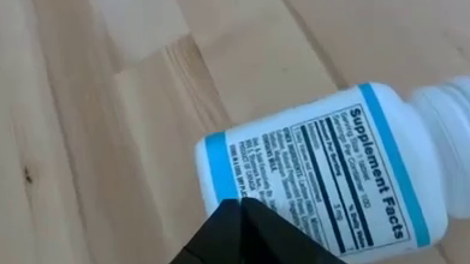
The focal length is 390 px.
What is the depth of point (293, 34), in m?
0.159
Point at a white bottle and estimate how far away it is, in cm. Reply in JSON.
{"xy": [367, 163], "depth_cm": 9.9}
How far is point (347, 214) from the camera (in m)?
0.097
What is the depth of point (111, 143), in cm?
17.3
